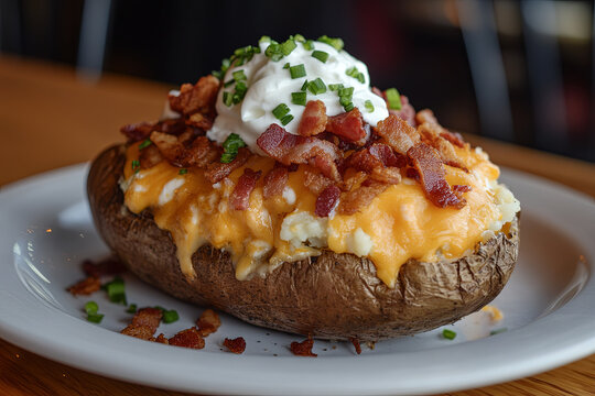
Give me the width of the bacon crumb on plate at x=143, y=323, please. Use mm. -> 9 mm
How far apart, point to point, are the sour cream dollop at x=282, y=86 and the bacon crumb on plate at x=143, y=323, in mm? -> 87 mm
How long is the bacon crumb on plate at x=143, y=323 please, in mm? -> 14 mm
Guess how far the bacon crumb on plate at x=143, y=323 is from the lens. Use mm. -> 338 mm
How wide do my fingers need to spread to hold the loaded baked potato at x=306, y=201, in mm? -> 90 mm
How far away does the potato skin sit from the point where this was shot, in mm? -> 317 mm
